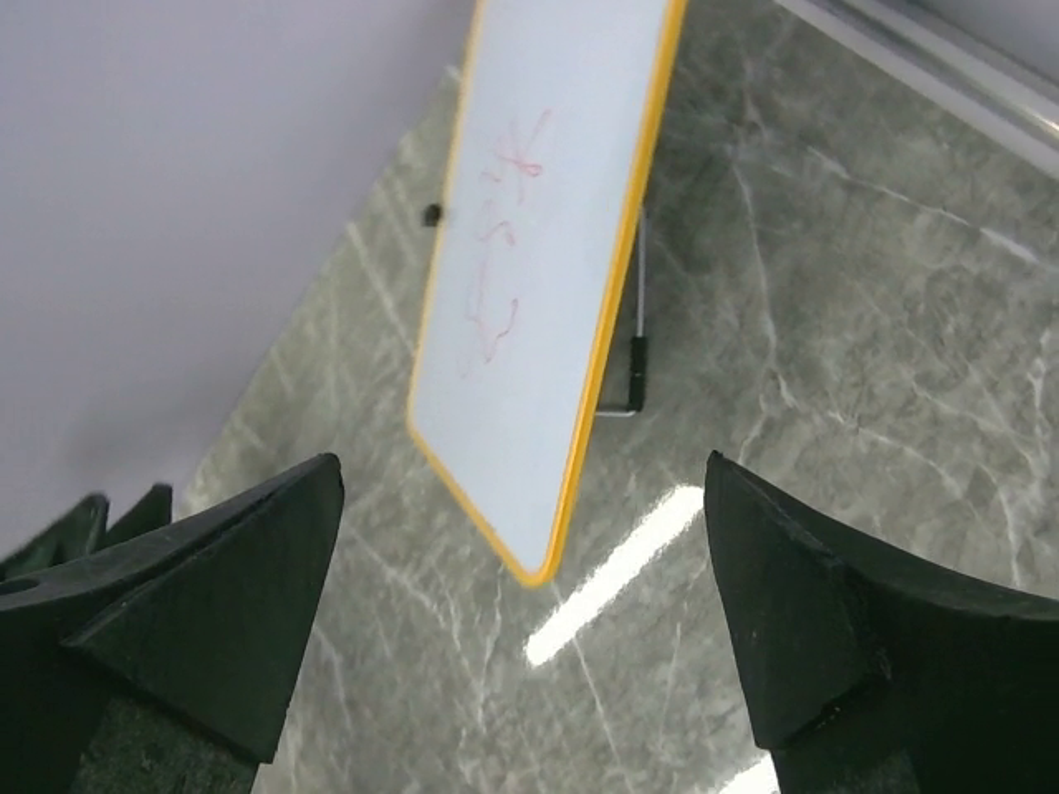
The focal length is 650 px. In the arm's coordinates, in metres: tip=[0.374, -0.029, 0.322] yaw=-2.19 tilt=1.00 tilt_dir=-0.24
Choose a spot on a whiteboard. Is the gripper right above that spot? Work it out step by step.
Whiteboard: at (565, 75)
Spot straight below the gripper: (780, 433)
Offset right in the image: about -0.073 m
Offset up in the image: about 0.182 m
Image right, in the arm's axes = (cos(yaw), sin(yaw)) = (cos(-2.19), sin(-2.19)) = (-0.580, -0.814)
Image up, in the arm's axes = (-sin(yaw), cos(yaw)) = (0.814, -0.580)
Move = offset right * image right + offset up * image up = -0.073 * (-0.580, -0.814) + 0.182 * (0.814, -0.580) = (0.190, -0.046) m
New position = tip + move = (0.374, -0.029) + (0.190, -0.046) = (0.564, -0.075) m
Distance to move = sqrt(0.190^2 + (-0.046)^2) = 0.195 m
Lined up (within 0.02 m)? 0.195 >= 0.02, so no
